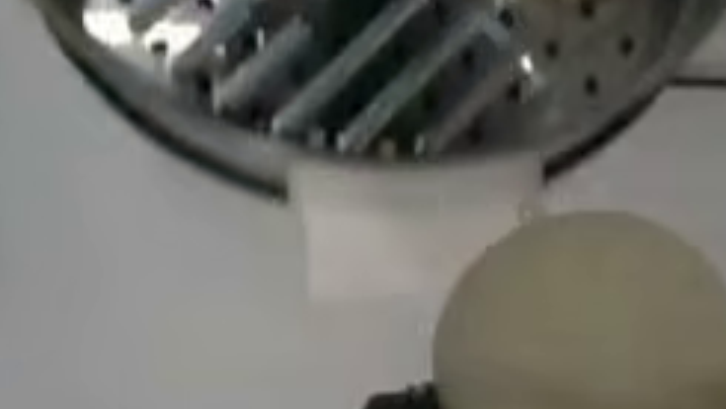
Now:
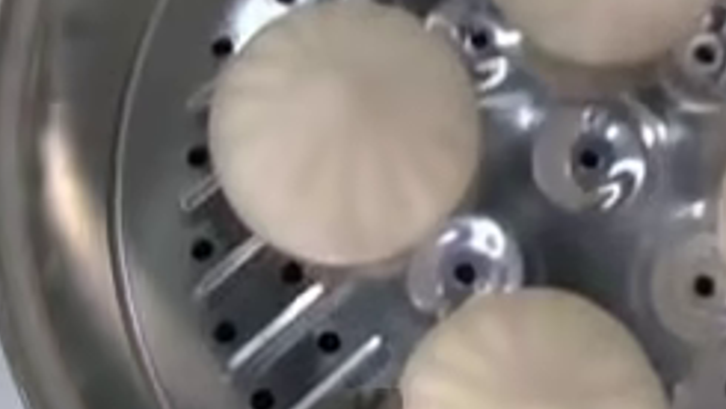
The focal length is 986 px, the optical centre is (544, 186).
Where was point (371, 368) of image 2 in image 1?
[240, 24]
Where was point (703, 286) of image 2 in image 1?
out of view
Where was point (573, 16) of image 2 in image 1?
out of view
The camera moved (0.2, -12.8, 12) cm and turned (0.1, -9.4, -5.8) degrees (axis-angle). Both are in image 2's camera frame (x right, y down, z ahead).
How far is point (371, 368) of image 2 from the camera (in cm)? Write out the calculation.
Match in image 1: (240, 24)
Lens distortion: small
Without the rotation = (240, 24) rotated by (-0.1, 9.4, 5.8) degrees = (427, 10)
Disparity in y = 10 - 368 = -358 px
Pixels from centre = 10 - 186 = -176 px
Depth = (focal length · move down - pixels from centre · move ahead) / disparity = (986 · (-12.8) - (-176) · 12) / (-358) = (-12620.8 - (-2112)) / (-358) = -10508.8 / (-358) = 29.4 cm
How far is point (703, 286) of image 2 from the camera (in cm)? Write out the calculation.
Match in image 1: out of view, so can't triangulate
Estimated depth ≈ 30.7 cm
